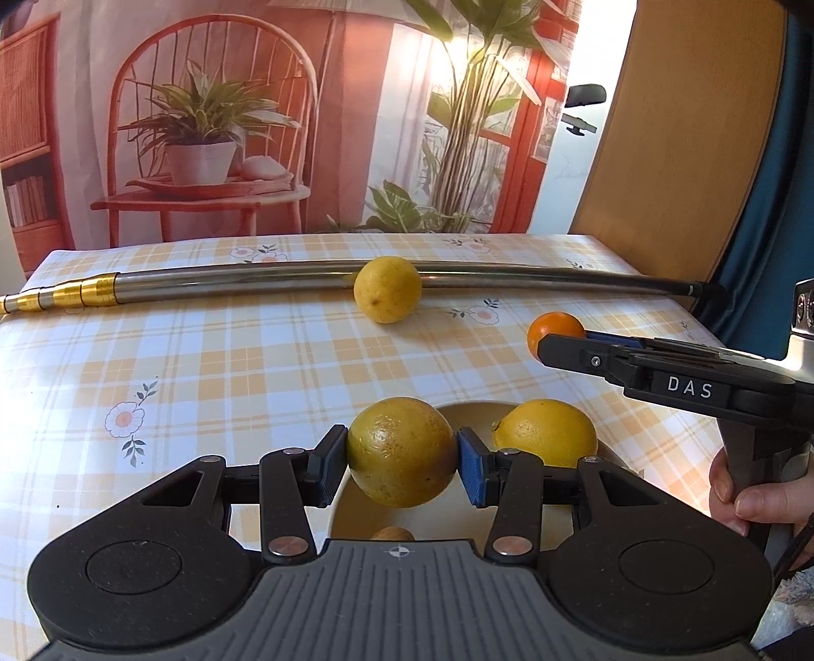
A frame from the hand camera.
**position of the lemon wrt camera, x forward, y right, z up, units inches?**
7.6, 3.2, -1.9

